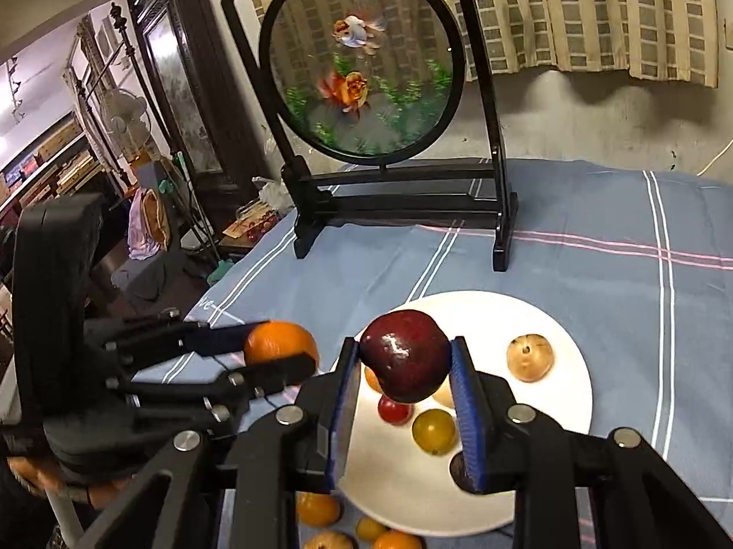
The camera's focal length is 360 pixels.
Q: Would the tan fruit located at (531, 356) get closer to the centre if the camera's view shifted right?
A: yes
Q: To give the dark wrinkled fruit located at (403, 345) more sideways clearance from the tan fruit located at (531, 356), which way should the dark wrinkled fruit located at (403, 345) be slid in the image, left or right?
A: left
